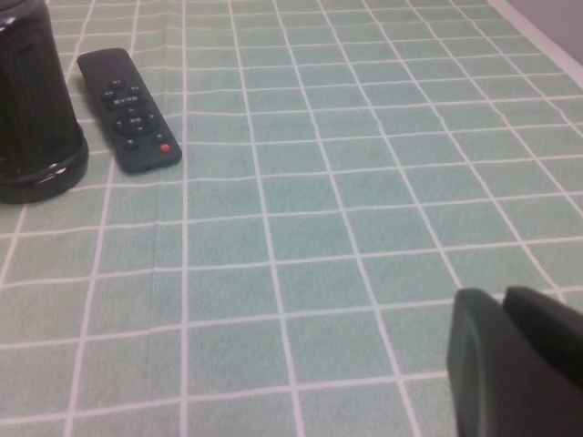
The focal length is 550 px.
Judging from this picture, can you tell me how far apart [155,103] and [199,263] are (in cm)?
16.4

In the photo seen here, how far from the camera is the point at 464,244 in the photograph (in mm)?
336

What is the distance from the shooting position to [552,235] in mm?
346

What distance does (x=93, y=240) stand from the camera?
327 mm

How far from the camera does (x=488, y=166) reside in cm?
39.7

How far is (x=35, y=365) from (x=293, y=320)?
4.95 inches

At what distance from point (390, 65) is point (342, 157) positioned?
6.21 inches

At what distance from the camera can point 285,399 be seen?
0.255 metres

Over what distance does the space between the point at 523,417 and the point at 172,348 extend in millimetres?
224

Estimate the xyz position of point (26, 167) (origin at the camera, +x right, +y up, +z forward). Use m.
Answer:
(-0.158, 0.037, 0.334)

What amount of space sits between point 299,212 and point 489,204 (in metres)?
0.126

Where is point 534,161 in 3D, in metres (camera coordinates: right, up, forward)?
(0.177, 0.050, 0.403)

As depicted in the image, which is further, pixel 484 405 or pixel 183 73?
pixel 183 73

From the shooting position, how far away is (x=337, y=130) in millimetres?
426

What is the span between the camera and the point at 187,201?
1.169 feet

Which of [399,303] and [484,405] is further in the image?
[399,303]

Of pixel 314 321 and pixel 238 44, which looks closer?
pixel 314 321

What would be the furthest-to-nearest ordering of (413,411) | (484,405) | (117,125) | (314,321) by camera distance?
(117,125), (314,321), (413,411), (484,405)

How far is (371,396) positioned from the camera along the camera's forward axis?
0.258 meters

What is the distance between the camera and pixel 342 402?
25.4 cm

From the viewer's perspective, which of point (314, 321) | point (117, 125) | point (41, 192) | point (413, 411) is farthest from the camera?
point (117, 125)

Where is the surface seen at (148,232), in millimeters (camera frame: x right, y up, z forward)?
(-85, -1, 334)

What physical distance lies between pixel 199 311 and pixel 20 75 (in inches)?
6.36
